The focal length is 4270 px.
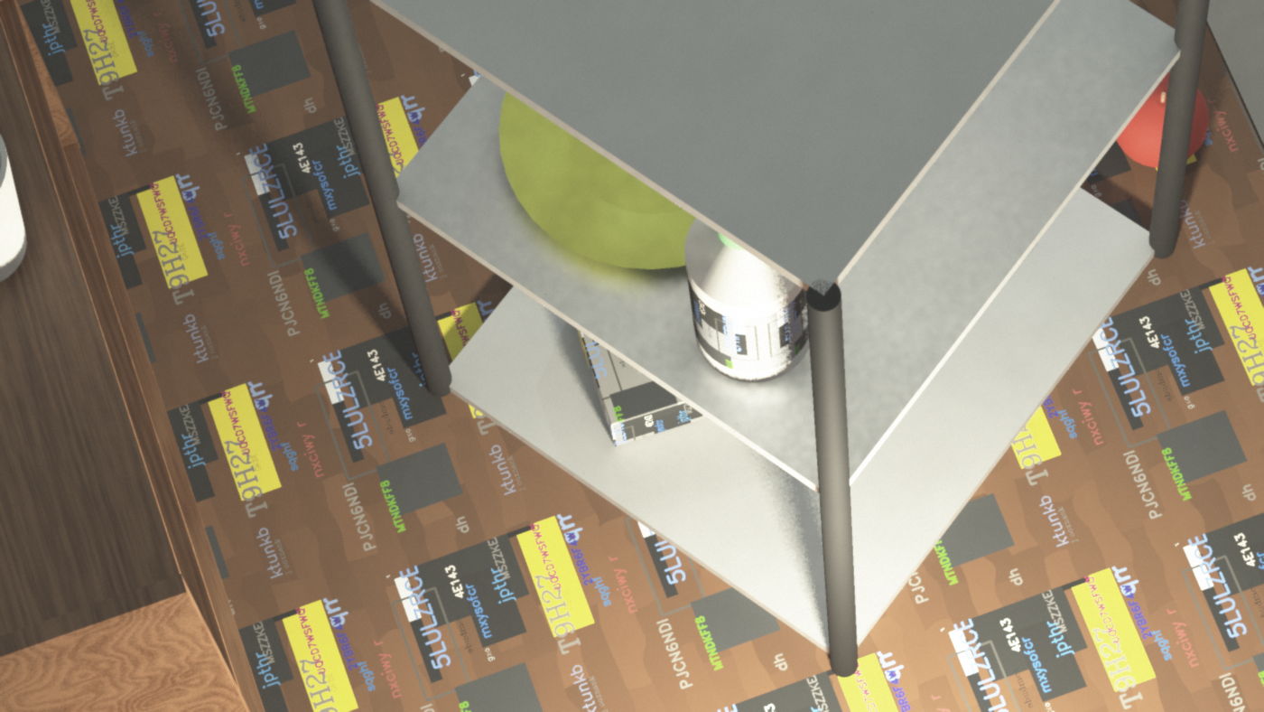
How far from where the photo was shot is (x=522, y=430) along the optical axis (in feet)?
8.723

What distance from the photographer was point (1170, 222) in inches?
103.63

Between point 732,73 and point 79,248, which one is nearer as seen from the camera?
point 732,73

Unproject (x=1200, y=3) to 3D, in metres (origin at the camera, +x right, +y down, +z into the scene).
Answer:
(0.312, -0.194, 2.350)

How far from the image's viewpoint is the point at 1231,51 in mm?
3586

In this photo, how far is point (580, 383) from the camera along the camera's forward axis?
2.668 m

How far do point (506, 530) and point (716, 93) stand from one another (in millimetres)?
611

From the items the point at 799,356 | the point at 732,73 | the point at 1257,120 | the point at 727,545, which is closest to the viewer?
the point at 732,73

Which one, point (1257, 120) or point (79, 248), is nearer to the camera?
point (79, 248)

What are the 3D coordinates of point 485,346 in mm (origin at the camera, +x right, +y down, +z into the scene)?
(-92, -6, 2681)

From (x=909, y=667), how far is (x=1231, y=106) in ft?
1.397

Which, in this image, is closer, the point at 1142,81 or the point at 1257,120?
the point at 1142,81

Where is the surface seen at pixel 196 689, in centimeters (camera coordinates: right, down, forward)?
(-23.7, 18.1, 232.3)

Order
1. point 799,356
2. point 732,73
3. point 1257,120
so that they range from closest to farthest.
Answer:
point 732,73 < point 799,356 < point 1257,120

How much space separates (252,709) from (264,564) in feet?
0.320

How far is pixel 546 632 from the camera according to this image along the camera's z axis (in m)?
2.620

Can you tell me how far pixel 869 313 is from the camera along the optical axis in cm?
236.0

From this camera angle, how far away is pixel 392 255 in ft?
8.107

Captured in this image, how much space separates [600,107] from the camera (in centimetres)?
209.6

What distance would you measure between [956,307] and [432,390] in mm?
441

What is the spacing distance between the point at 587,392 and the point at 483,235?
293 millimetres

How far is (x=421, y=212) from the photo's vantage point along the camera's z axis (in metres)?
2.400

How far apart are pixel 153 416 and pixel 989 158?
23.42 inches
